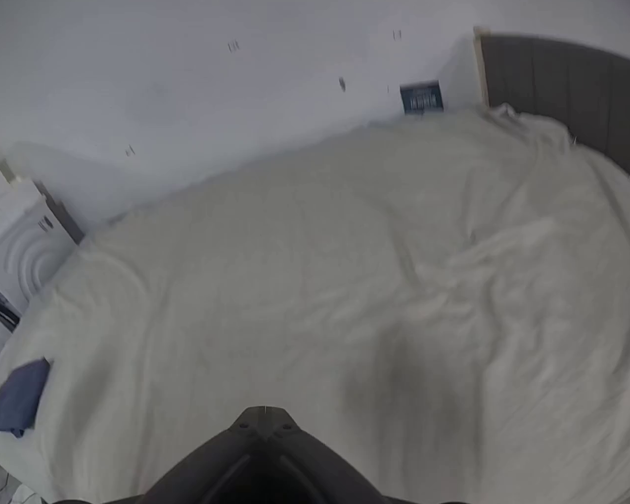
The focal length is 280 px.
real distance the point at (423,447) to the point at (216,367): 0.284 m
the point at (121,106) camera depth: 0.945 m
the point at (423,447) z-depth: 0.221 m
the point at (464,432) depth estimate: 0.220 m
the point at (216,367) distance to camera: 0.350 m
camera range to the point at (309,79): 0.982 m
the point at (485,128) distance from lens: 0.714 m
